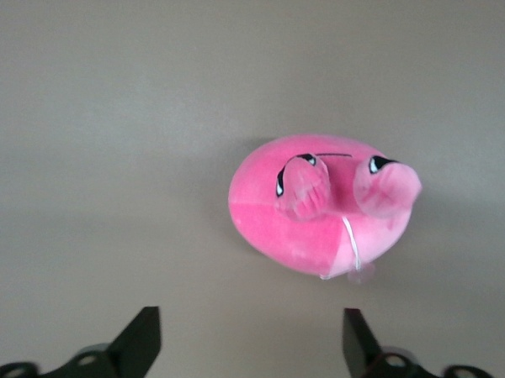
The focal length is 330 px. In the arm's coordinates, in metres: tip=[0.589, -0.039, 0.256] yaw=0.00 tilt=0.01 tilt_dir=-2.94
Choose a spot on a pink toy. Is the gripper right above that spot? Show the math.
Pink toy: at (321, 202)
Going straight down, the gripper lands at: (264, 250)
Offset right in the picture ≈ 0.044 m
Offset up in the picture ≈ 0.057 m
Picture right, in the arm's axes = (cos(yaw), sin(yaw)) = (cos(0.00), sin(0.00)) = (1.000, 0.000)
Picture up, in the arm's axes = (-sin(yaw), cos(yaw)) = (0.000, 1.000)
Move = offset right * picture right + offset up * picture up = 0.044 * (1.000, 0.000) + 0.057 * (0.000, 1.000) = (0.044, 0.057) m
Goal = tip + move = (0.589, -0.039) + (0.044, 0.057) = (0.633, 0.018) m
Distance to move = sqrt(0.044^2 + 0.057^2) = 0.072 m
Lined up (within 0.02 m)? 0.072 >= 0.02, so no
